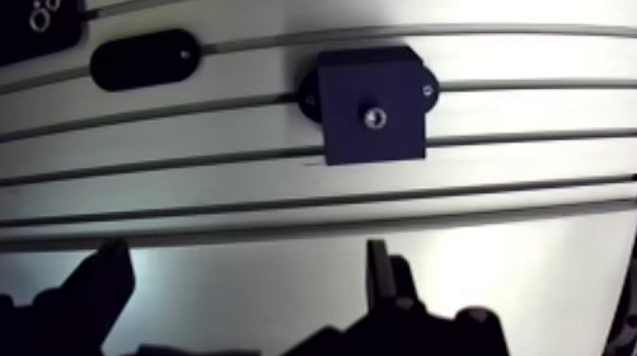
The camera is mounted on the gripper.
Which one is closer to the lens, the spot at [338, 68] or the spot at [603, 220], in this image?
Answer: Should be the spot at [338, 68].
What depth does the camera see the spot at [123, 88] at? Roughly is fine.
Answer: Around 399 mm.
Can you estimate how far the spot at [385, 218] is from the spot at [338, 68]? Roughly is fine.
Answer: Approximately 176 mm.
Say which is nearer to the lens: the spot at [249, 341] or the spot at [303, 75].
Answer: Closer: the spot at [303, 75]
